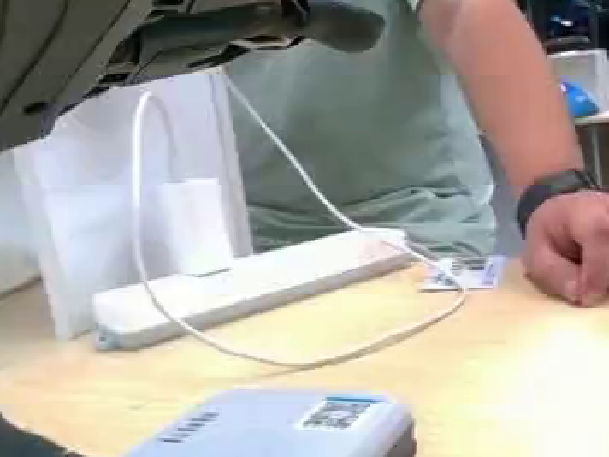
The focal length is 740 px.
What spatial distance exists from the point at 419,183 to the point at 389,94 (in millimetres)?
116

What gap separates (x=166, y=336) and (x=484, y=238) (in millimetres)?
513

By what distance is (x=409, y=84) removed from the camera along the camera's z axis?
33.34 inches

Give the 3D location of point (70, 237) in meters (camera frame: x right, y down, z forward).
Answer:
(-0.142, 0.006, 0.508)

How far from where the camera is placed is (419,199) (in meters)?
0.878

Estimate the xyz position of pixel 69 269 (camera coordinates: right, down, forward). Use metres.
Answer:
(-0.143, 0.026, 0.507)

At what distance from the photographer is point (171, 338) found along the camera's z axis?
48.7cm

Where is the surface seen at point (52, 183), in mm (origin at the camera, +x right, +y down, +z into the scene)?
(-149, -27, 496)

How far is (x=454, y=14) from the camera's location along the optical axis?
0.664 metres

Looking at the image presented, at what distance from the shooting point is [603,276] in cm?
41.3

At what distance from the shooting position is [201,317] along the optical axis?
1.614 ft

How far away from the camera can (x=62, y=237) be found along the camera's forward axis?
50.3cm

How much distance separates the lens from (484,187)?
0.918 meters

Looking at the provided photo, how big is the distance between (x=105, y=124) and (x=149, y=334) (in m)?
0.147

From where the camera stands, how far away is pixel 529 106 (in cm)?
58.3
